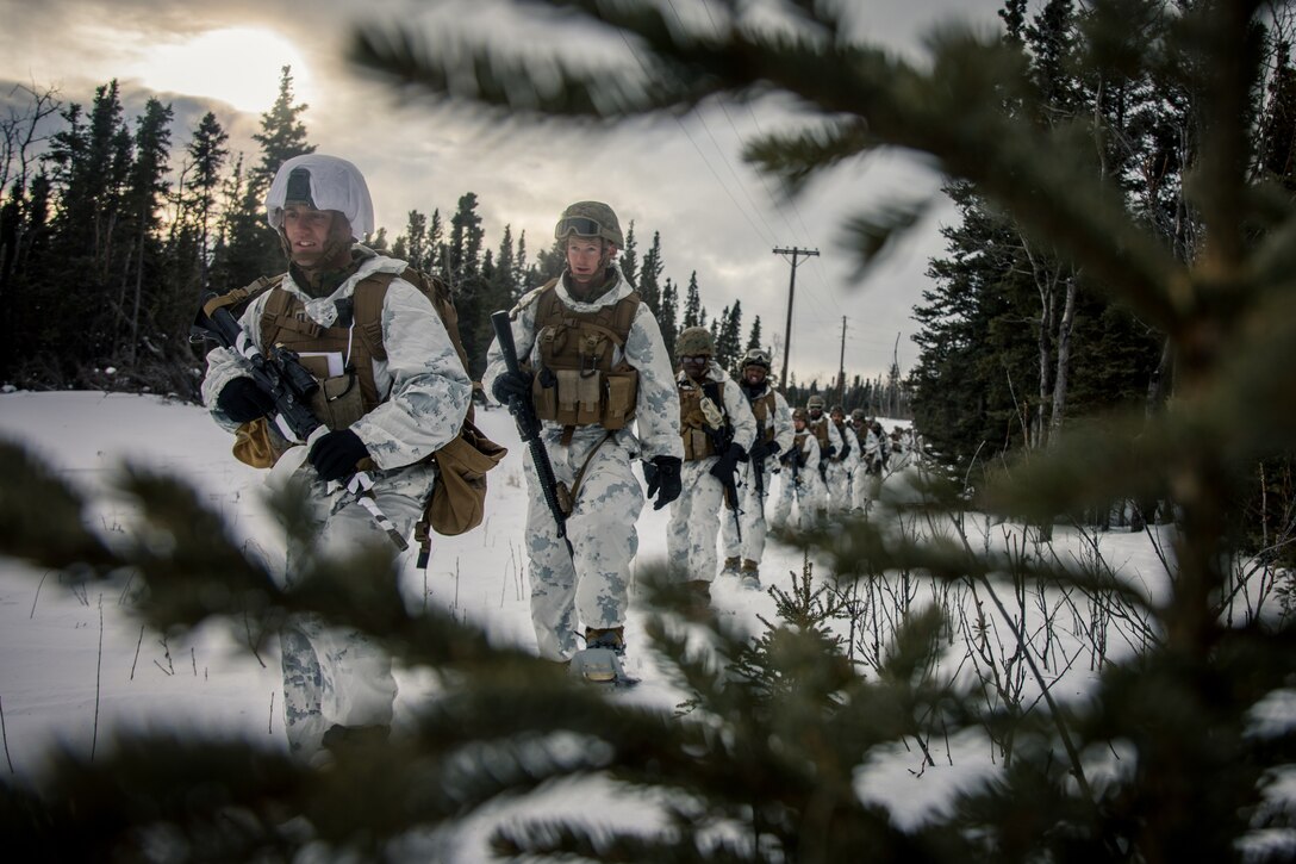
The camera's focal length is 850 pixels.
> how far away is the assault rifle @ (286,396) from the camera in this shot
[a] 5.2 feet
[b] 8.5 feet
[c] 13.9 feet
b
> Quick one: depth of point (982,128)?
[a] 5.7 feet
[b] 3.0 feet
b
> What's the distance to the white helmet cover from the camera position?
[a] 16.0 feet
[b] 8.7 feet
b
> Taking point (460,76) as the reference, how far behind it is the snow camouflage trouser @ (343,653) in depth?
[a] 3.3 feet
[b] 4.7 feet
b
